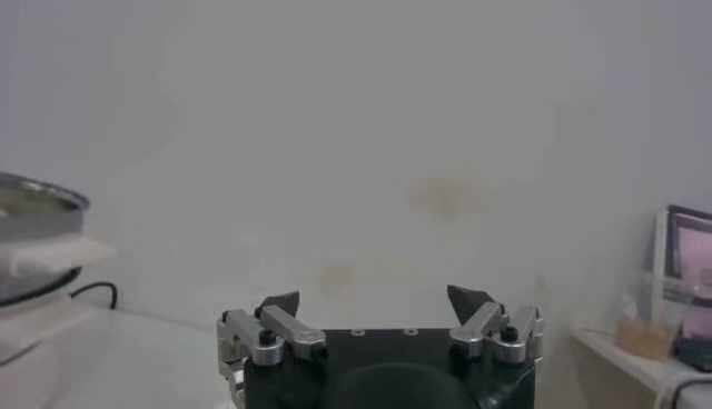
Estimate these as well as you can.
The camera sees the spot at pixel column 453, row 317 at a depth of 64 cm.
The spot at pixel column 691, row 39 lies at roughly 61 cm from the camera.
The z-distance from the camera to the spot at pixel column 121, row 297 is 63 cm.
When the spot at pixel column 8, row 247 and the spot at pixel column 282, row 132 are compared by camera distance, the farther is the spot at pixel column 282, row 132.
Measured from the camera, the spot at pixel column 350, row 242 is 63 cm away.
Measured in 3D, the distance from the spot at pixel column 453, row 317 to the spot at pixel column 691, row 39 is 61 cm.
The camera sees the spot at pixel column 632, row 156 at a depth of 62 cm.
